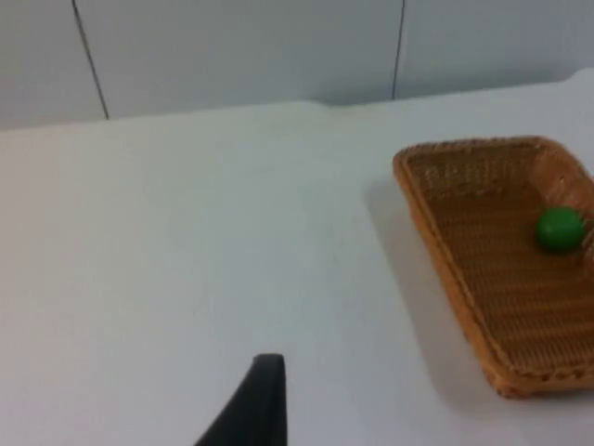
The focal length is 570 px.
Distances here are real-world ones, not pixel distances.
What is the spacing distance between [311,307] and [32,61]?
49.2cm

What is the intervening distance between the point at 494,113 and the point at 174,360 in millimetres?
555

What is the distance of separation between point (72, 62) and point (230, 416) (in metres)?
0.723

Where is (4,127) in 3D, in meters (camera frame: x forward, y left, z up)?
(0.778, 0.401, 0.143)

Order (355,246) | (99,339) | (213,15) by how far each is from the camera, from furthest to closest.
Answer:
1. (213,15)
2. (355,246)
3. (99,339)

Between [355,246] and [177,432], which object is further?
[355,246]

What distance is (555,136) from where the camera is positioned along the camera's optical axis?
750 millimetres

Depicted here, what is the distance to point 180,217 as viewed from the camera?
631mm

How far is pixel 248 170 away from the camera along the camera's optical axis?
698mm

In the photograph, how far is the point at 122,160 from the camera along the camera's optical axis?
0.714 meters

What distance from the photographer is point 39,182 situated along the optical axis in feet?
2.229

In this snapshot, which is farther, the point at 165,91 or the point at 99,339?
the point at 165,91

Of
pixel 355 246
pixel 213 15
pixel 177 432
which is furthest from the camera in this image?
pixel 213 15

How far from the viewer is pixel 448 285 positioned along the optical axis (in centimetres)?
48.9

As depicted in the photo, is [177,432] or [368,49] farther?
[368,49]

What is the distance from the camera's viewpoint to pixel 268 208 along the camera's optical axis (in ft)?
2.109

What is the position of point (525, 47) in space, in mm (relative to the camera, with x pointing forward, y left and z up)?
(850, -333, 274)

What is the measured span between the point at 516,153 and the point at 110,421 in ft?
1.599

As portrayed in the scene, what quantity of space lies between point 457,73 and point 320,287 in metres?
0.472

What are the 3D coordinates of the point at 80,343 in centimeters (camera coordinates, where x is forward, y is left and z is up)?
(50.5, 19.4, -9.7)

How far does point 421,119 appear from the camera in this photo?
78.3 centimetres

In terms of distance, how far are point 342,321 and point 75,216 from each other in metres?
0.324

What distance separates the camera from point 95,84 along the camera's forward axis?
0.761 metres
